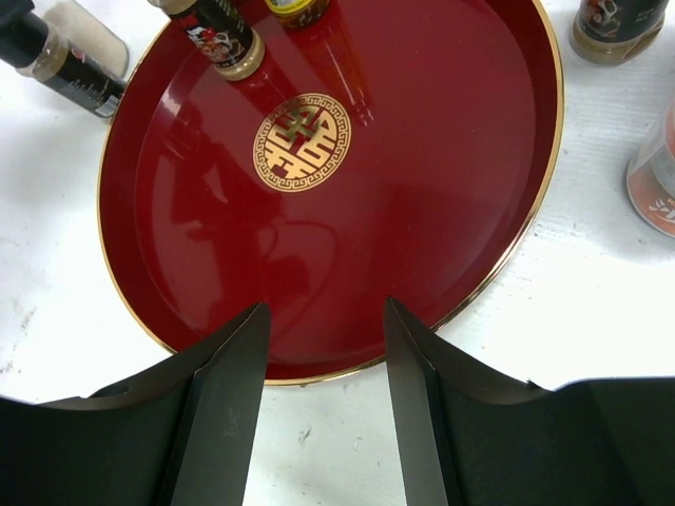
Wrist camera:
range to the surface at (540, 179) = 19.2 cm.
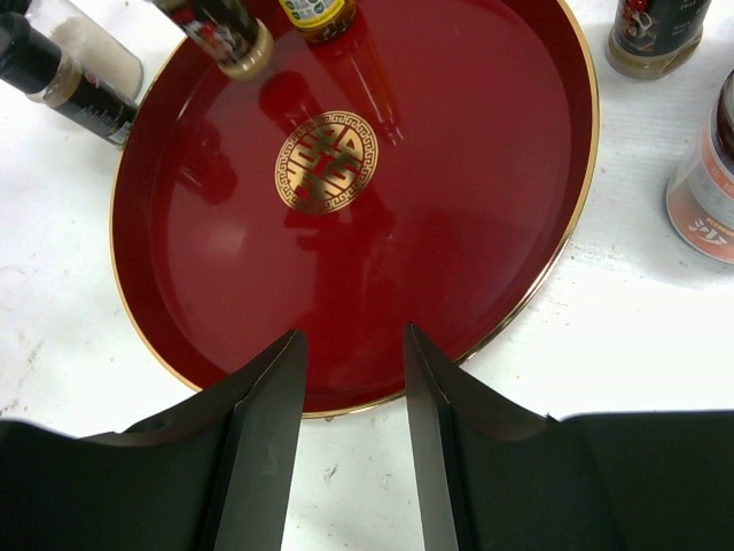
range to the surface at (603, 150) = 22.5 cm.
